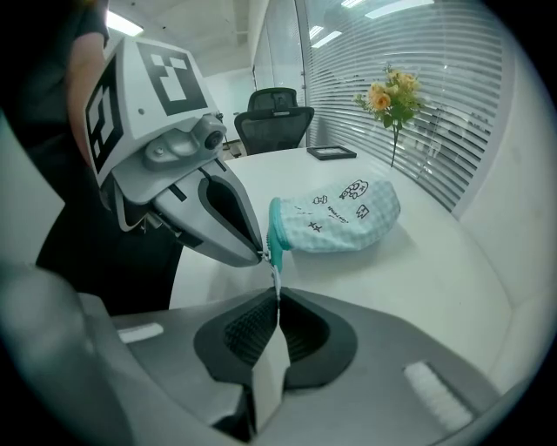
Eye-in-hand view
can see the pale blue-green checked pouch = YES
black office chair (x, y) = (274, 112)
